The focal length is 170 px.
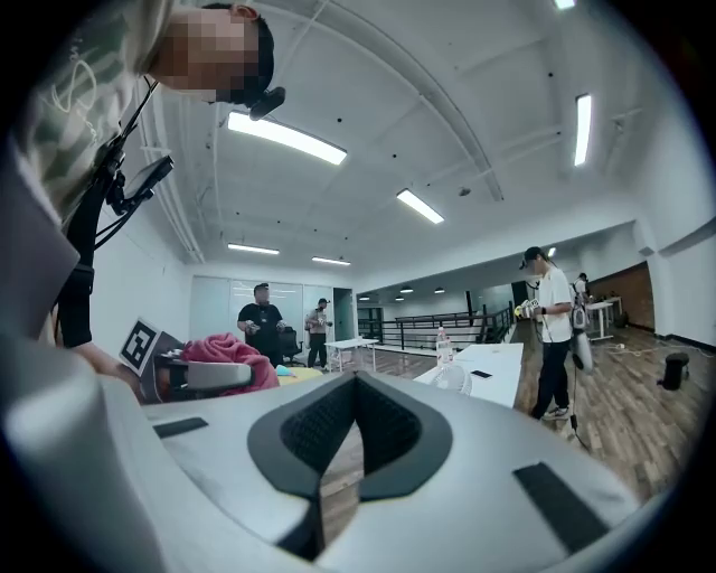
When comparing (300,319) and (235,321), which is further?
(300,319)

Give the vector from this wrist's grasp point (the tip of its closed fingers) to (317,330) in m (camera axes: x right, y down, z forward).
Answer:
(-0.922, 1.073, 3.764)

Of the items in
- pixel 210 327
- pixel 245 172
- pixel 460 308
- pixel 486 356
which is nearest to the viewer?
pixel 486 356

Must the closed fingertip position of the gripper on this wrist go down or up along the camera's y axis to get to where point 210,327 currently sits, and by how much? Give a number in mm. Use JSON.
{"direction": "down", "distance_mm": 1065}

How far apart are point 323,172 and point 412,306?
5081mm

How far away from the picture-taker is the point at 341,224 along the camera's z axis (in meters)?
4.33

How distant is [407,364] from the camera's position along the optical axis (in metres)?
3.44

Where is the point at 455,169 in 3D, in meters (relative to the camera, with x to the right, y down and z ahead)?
(1.745, -1.996, 2.354)

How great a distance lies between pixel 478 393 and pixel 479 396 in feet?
0.13

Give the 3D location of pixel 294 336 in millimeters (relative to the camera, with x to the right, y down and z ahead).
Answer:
(-1562, 1346, 4038)

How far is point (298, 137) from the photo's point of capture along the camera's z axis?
1216mm

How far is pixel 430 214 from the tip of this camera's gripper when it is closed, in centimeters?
296.8

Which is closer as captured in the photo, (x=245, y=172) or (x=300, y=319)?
(x=245, y=172)

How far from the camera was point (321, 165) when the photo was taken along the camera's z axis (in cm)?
243.2

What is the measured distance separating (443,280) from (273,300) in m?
5.84

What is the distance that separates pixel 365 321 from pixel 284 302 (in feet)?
8.93

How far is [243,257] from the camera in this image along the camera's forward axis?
4231 millimetres

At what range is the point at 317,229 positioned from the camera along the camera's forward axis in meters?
4.51

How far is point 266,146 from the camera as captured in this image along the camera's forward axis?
190.8 centimetres

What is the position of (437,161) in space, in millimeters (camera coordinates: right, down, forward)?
(1367, -2036, 2283)

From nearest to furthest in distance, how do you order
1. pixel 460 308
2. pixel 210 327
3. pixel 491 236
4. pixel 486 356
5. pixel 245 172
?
1. pixel 486 356
2. pixel 245 172
3. pixel 491 236
4. pixel 210 327
5. pixel 460 308

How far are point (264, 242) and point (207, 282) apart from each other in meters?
1.98

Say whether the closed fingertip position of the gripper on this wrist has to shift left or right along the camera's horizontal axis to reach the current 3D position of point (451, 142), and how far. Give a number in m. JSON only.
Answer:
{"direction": "right", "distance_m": 1.431}

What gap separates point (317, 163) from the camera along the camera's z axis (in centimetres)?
239.9

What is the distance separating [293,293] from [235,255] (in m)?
2.03

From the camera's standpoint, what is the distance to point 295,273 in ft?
16.66

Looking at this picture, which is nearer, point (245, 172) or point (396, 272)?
point (245, 172)
